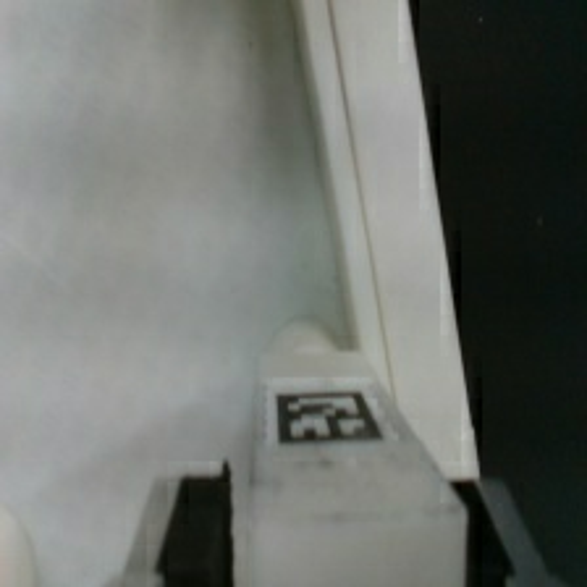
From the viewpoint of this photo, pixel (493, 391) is 0.15 m away.
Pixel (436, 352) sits 0.12 m from the camera.
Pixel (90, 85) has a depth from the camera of 0.14 m.
